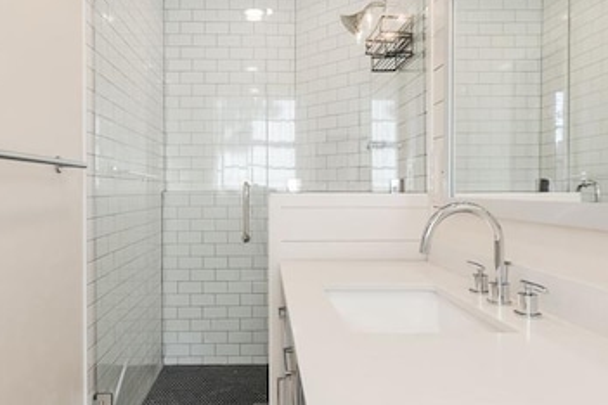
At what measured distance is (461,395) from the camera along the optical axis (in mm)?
746

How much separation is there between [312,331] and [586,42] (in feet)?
2.76

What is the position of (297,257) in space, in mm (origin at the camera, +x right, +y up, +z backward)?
(-32, -214, -2096)

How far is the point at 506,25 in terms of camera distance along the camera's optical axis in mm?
1504

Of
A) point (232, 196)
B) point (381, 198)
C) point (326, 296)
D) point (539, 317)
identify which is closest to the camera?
point (539, 317)

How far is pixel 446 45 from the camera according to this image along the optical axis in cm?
189

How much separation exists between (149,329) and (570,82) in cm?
216

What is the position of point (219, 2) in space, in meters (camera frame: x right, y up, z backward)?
(-0.40, 0.94, -2.45)

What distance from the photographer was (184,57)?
247 cm

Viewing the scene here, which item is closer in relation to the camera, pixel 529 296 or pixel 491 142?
pixel 529 296

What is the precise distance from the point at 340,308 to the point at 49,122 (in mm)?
1061

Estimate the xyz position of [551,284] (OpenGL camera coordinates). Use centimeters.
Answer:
(55, -18, -124)

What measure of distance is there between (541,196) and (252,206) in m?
1.45

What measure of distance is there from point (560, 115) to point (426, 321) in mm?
677

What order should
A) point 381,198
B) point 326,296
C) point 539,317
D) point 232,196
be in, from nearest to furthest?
point 539,317, point 326,296, point 381,198, point 232,196

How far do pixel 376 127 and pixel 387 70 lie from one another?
251 mm

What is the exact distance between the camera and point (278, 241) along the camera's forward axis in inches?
82.4

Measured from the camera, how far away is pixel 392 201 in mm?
2134

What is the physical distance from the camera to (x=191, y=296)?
8.97 feet

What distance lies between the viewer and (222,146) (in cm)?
248

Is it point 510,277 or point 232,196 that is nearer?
point 510,277

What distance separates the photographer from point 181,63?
2.47m
